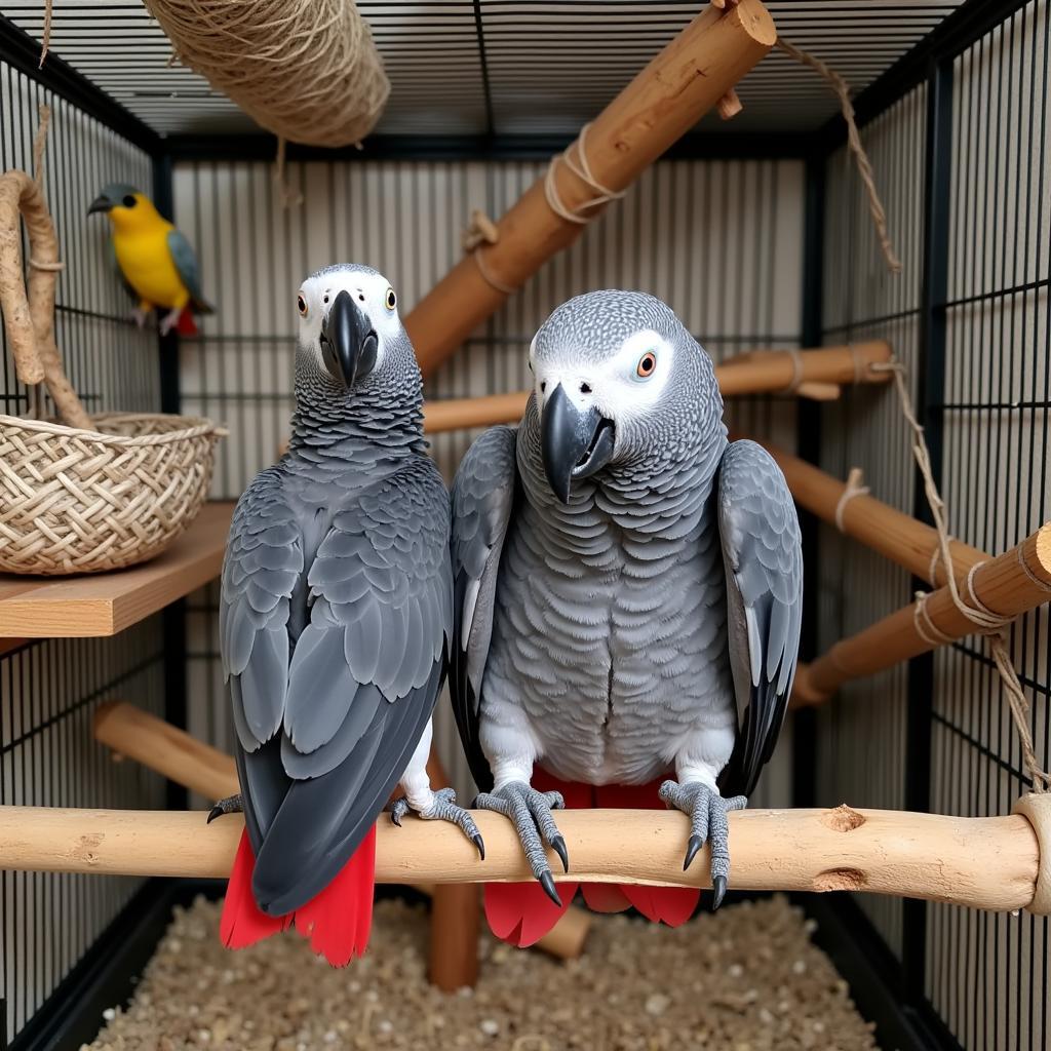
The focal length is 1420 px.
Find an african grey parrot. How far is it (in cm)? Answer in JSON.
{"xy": [336, 623], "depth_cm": 63.7}
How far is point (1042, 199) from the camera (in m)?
0.759
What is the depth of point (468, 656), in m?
0.714
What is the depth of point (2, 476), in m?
0.703
